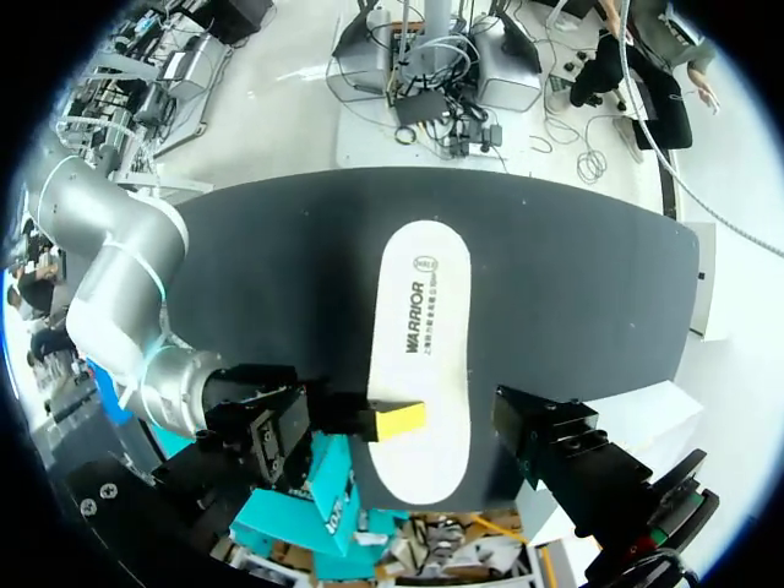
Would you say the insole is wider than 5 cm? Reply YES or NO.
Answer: YES
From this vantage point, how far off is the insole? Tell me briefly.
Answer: Depth: 18.4 cm.
